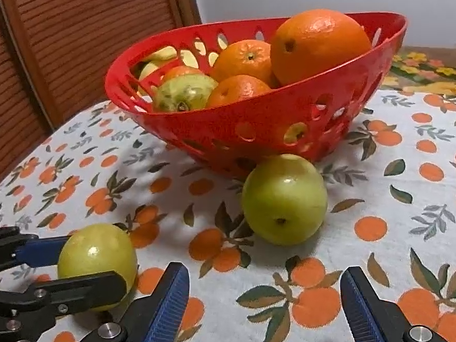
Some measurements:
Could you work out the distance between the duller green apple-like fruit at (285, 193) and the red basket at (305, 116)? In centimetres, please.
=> 4.3
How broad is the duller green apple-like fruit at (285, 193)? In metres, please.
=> 0.047
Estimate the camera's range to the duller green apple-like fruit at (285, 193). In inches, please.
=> 6.6
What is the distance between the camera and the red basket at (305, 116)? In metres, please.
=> 0.169
